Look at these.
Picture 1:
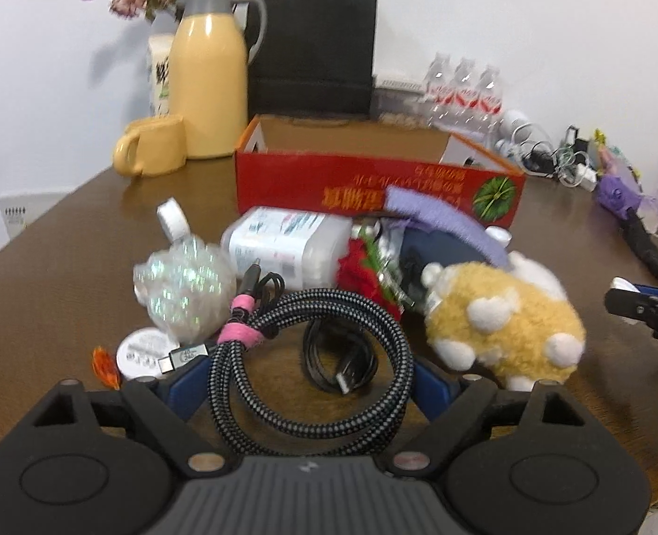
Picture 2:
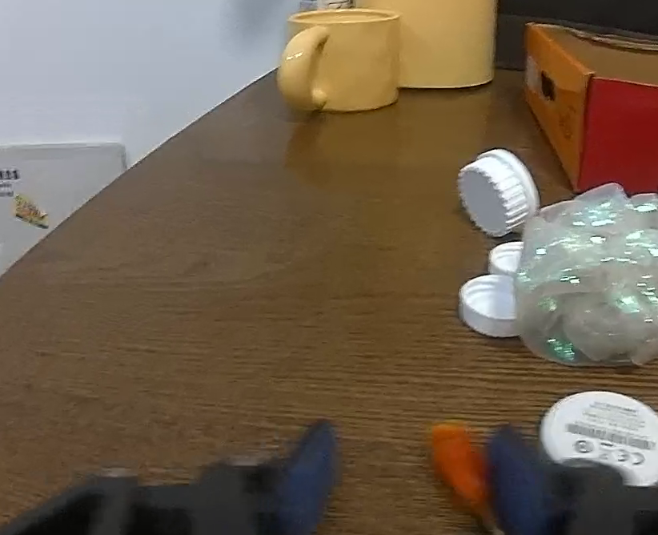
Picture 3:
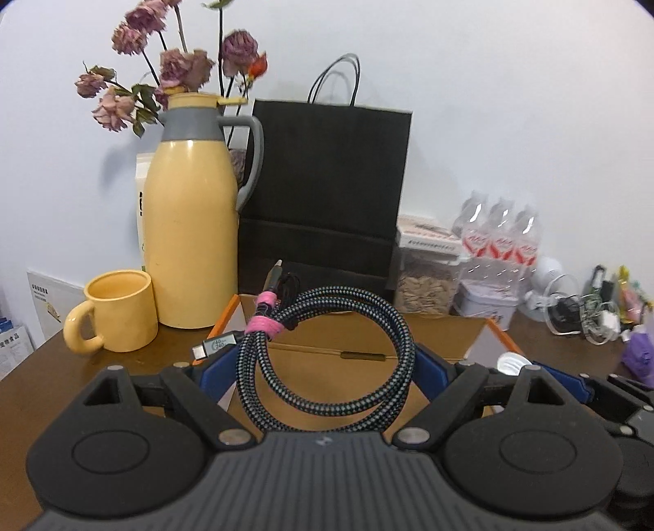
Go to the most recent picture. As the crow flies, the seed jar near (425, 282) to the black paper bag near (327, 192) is 8.3 inches.
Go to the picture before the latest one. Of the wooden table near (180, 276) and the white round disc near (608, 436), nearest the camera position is the white round disc.
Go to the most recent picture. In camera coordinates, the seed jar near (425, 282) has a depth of 18.6 inches.
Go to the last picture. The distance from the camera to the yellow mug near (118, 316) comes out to 11.8 inches.
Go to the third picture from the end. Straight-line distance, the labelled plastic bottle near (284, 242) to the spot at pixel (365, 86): 20.2 inches.
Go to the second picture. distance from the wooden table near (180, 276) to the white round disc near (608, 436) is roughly 7.5 inches
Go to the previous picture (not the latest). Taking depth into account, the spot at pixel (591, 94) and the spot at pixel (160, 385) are 10.0 inches apart.
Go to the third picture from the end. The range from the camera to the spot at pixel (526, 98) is 27.6 inches.
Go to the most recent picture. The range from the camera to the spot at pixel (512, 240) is 20.2 inches.
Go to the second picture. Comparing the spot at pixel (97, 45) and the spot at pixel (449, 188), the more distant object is the spot at pixel (97, 45).
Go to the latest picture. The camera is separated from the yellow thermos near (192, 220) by 13.5 inches.
